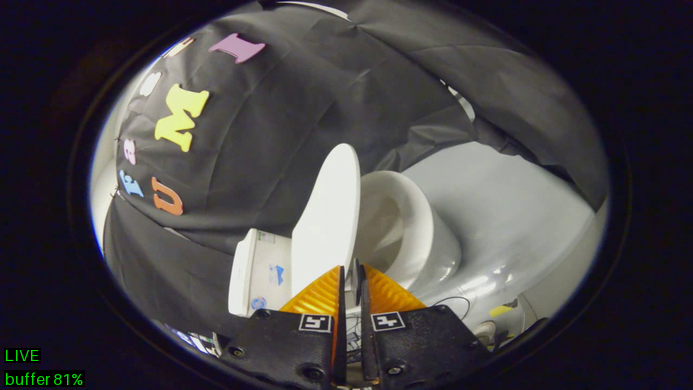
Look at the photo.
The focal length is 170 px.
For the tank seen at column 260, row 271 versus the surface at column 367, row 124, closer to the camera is the tank seen at column 260, row 271.
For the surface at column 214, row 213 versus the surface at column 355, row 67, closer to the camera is the surface at column 355, row 67.
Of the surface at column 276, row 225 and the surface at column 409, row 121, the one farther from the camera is the surface at column 276, row 225.
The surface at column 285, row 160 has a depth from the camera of 905 mm.
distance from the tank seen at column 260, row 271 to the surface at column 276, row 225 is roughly 898 mm
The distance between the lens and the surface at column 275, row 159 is 879 mm.
